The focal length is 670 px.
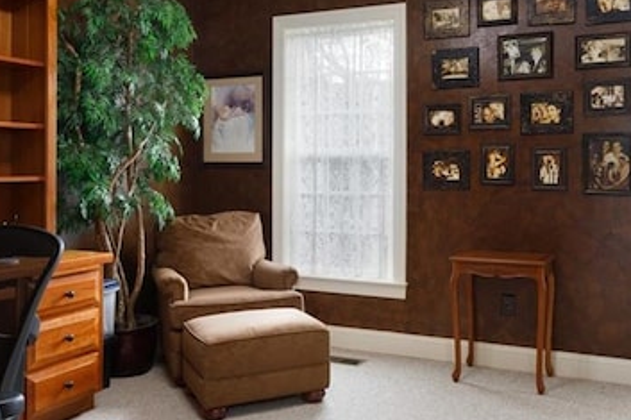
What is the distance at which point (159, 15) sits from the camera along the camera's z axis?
149 inches

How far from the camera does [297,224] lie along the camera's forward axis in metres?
4.73

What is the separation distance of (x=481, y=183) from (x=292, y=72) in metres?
1.57

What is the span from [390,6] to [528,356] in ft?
7.76

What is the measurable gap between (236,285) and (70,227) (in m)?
1.03

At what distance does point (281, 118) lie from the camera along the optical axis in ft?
15.4

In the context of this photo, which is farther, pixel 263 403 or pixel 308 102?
pixel 308 102

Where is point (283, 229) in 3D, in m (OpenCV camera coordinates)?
(-0.22, 0.13, 4.74)

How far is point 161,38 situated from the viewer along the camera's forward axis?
391 cm

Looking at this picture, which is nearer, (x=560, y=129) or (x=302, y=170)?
(x=560, y=129)

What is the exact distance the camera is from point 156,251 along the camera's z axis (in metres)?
4.62

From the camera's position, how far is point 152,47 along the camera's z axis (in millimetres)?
3787

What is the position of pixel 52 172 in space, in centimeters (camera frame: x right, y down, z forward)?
(-134, -20, 356)

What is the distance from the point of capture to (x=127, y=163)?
3862 millimetres

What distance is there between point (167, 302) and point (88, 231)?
758 mm

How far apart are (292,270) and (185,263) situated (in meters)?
0.68

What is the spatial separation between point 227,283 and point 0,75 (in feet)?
5.69

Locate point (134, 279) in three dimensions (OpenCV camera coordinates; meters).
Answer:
(-1.15, 0.44, 4.46)

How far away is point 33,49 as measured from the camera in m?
3.62

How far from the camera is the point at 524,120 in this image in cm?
388

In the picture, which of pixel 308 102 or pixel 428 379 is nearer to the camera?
pixel 428 379
